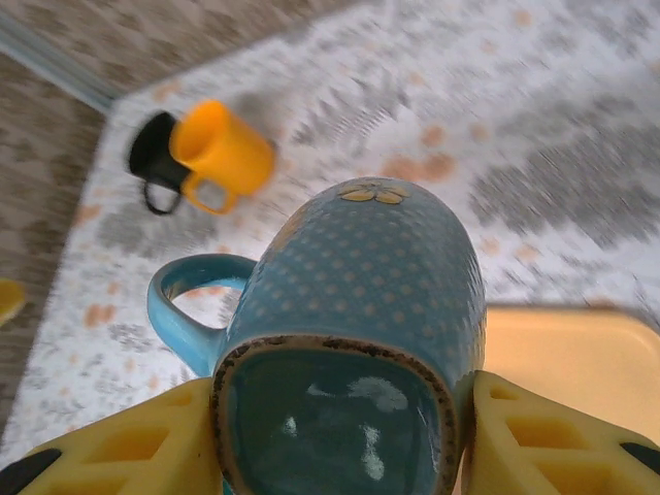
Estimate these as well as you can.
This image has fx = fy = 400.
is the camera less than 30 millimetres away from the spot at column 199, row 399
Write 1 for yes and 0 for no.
0

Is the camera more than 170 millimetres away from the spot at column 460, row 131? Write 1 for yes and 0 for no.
1

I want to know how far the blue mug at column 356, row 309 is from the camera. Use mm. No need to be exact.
about 80 millimetres

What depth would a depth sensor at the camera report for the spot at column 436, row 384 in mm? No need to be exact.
about 76 millimetres

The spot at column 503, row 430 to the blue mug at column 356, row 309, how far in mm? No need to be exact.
about 33 millimetres

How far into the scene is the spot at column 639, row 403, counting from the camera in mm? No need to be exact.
about 260 millimetres

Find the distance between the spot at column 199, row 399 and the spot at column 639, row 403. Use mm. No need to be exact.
about 298 millimetres

